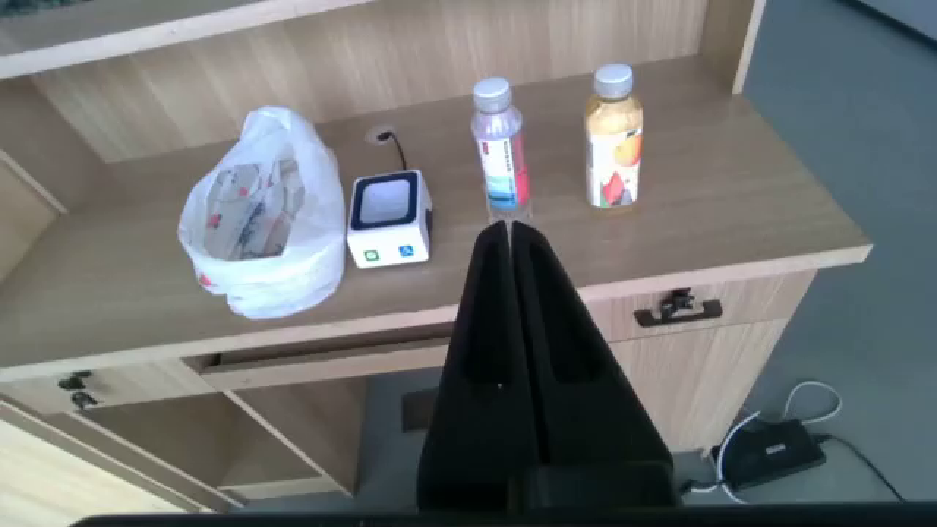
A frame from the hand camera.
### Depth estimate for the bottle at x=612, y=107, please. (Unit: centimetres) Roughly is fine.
I'd say 51 centimetres.

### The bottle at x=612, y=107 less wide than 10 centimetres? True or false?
true

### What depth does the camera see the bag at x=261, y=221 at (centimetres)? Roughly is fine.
The bag at x=261, y=221 sits about 71 centimetres away.

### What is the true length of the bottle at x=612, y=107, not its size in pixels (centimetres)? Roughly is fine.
around 17 centimetres

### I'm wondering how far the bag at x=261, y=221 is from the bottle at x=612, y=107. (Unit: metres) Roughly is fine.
Roughly 0.52 metres.

